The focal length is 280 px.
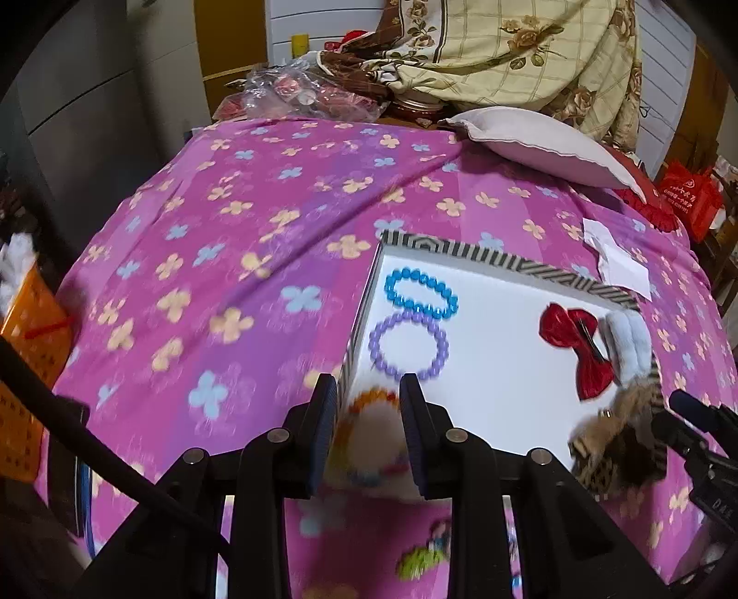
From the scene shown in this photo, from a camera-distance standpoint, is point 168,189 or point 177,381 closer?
point 177,381

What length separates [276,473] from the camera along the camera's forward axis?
6.8 centimetres

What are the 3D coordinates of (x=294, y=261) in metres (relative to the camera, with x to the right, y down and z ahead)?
(-0.080, -0.051, 0.292)

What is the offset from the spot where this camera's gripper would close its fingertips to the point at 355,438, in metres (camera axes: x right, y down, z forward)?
(-0.010, 0.061, 0.063)

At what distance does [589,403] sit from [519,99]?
771 mm

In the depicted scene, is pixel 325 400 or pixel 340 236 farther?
pixel 340 236

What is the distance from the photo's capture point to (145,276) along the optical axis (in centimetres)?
28.2

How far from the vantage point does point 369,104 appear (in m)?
0.623

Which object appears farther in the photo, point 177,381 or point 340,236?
point 340,236

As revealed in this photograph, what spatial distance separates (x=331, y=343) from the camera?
243mm

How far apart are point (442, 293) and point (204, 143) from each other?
0.573 m

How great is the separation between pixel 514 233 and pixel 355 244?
219mm

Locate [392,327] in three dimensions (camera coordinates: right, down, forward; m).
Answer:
(0.020, 0.016, 0.248)

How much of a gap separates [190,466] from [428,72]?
0.903m

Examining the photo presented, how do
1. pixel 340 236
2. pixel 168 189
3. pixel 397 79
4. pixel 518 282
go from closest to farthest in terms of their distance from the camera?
pixel 518 282, pixel 340 236, pixel 168 189, pixel 397 79

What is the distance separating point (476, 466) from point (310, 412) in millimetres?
59

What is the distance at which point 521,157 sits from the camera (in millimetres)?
399

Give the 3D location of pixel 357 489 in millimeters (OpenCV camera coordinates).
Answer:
(-9, 129, 174)

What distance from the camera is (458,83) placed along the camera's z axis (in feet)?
1.912

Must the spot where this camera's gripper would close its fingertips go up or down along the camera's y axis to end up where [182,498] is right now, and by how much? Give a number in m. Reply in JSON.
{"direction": "down", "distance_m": 0.018}

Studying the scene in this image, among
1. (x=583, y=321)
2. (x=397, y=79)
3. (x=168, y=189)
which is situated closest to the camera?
(x=583, y=321)

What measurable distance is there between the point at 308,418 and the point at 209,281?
0.768ft

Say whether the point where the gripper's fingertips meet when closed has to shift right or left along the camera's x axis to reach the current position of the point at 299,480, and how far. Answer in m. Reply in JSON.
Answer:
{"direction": "left", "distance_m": 0.019}

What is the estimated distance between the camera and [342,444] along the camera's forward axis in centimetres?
19.1

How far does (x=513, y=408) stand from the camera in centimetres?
20.9

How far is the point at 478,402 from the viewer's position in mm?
212

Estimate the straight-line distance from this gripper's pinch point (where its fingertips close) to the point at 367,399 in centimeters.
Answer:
8.6
